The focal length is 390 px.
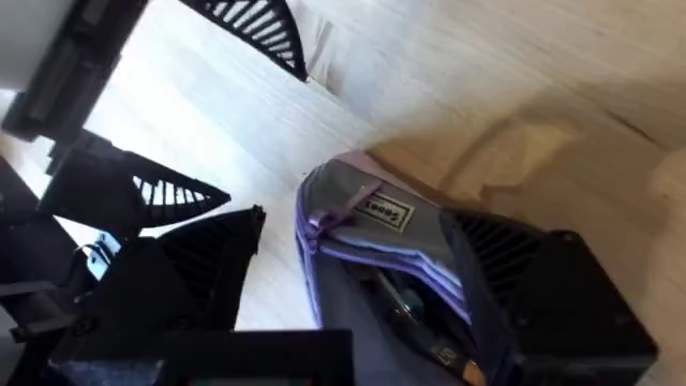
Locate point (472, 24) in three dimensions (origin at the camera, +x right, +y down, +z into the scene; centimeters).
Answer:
(8.5, -11.2, 26.8)

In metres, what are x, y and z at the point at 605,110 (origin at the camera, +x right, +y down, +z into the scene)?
(0.157, -0.047, 0.239)

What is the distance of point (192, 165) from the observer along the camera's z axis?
402 millimetres

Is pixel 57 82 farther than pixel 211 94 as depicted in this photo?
No

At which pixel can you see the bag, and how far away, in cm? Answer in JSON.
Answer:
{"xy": [354, 219], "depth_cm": 24.6}

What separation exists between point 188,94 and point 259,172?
11.5 cm

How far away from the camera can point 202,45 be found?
37.8 cm

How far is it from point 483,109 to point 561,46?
5.9cm

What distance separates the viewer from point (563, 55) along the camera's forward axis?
0.808 ft

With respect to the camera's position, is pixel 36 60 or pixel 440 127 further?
pixel 440 127

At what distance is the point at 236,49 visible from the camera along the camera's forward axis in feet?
1.180

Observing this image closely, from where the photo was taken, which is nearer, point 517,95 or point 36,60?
point 36,60

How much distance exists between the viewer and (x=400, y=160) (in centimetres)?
30.2

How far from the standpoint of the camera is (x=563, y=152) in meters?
0.252

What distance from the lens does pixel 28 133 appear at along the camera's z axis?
18.6cm

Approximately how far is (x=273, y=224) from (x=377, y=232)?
0.152 metres

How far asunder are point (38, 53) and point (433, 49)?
0.751 feet

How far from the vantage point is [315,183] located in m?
0.265
